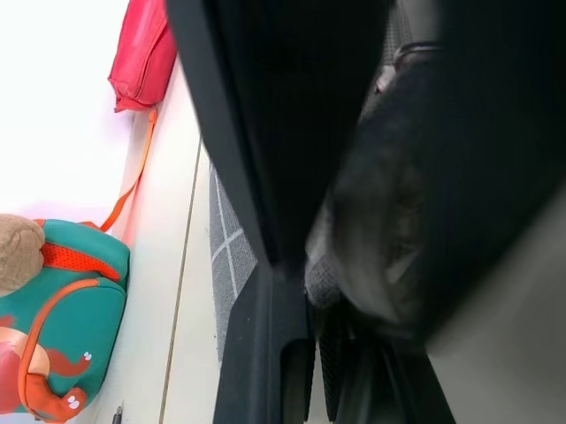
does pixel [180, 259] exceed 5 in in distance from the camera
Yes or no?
Yes
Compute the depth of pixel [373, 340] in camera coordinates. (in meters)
0.061 m
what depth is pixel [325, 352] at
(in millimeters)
68 mm
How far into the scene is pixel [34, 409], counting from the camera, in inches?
15.3 in
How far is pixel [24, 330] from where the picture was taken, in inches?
14.7 in
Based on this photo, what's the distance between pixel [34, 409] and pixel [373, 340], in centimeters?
48.2 cm
